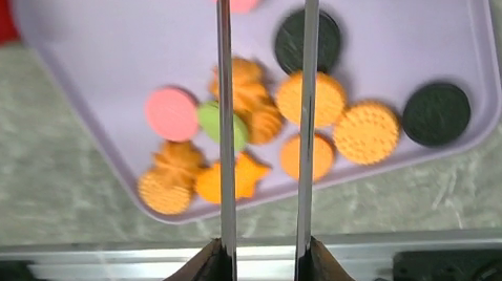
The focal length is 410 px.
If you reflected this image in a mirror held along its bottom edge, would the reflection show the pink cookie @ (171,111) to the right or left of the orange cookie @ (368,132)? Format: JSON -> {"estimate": "left"}
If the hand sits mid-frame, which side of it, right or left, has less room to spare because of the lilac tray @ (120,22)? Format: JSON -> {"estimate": "left"}
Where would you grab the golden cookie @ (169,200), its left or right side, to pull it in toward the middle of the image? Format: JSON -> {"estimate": "right"}
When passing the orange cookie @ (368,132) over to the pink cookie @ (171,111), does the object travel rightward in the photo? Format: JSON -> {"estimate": "no"}
